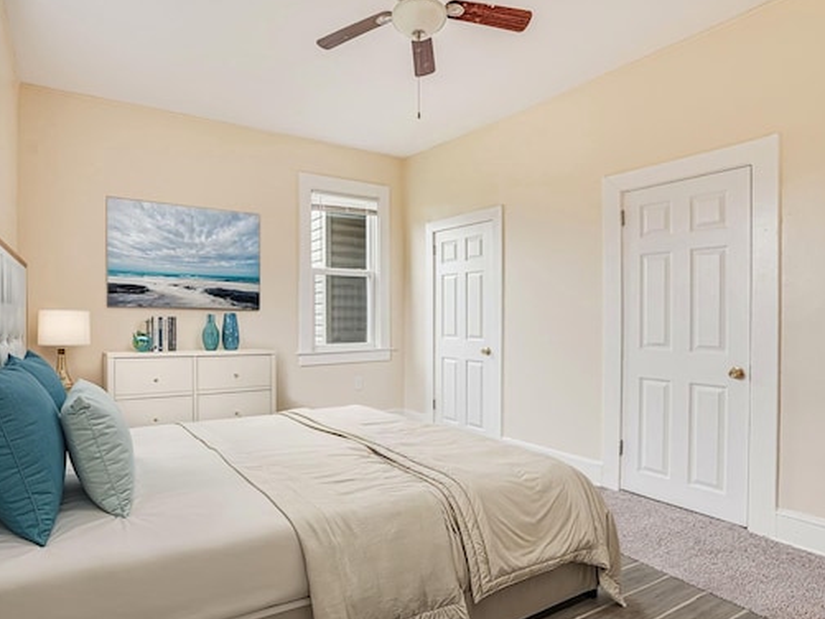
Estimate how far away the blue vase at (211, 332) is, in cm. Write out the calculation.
Endpoints: (210, 313), (210, 351)
True span ≈ 30.4 cm
Apparent span = 351 − 313 = 38 px
Focal length ≈ 520 px
Distance from the camera = focal length × true span / apparent span = 520 × 30.4 / 38 = 416.0 cm
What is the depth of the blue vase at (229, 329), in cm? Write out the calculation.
Endpoints: (229, 312), (231, 350)
True span ≈ 31.8 cm
Apparent span = √((231 − 229)² + (350 − 312)²) = 38 px
Distance from the camera = focal length × true span / apparent span = 520 × 31.8 / 38 = 435.2 cm
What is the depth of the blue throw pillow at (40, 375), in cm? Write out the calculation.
Endpoints: (9, 355), (64, 402)
True span ≈ 28.7 cm
Apparent span = √((64 − 9)² + (402 − 355)²) = 72 px
Distance from the camera = focal length × true span / apparent span = 520 × 28.7 / 72 = 207.3 cm
